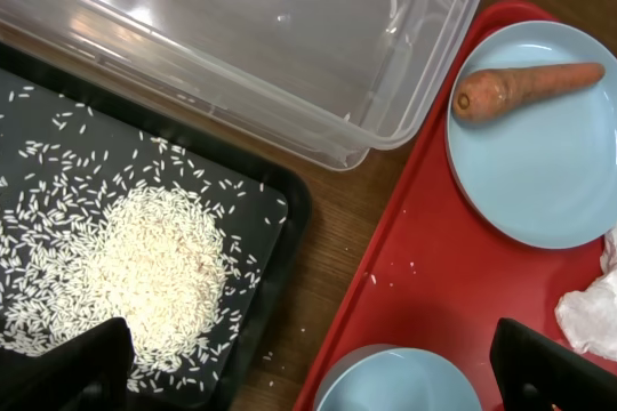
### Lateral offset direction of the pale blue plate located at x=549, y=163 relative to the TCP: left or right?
right

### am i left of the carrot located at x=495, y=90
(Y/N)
Y

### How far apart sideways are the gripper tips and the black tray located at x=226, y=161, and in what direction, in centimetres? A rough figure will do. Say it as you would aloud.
six centimetres to the left

